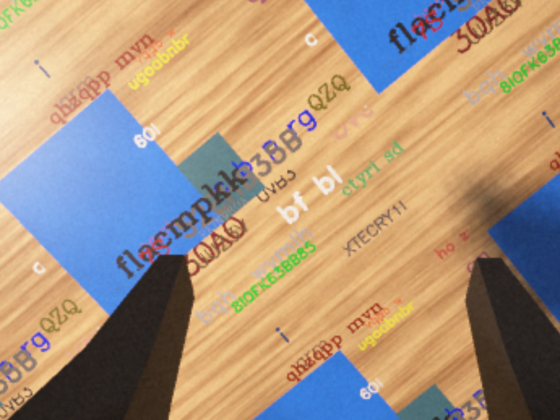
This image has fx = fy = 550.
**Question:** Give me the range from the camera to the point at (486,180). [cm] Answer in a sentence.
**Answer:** Relative to the camera, the point at (486,180) sits at a depth of 27.1 centimetres.

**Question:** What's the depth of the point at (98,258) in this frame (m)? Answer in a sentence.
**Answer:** The z-distance from the camera to the point at (98,258) is 0.283 metres.

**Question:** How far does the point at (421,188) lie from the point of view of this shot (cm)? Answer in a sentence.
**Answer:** Relative to the camera, the point at (421,188) sits at a depth of 27.3 centimetres.

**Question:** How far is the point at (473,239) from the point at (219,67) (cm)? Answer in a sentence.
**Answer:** The vector from the point at (473,239) to the point at (219,67) has a length of 15.5 centimetres.

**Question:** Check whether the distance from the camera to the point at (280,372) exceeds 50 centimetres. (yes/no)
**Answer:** no

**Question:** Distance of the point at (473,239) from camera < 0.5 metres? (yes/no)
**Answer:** yes

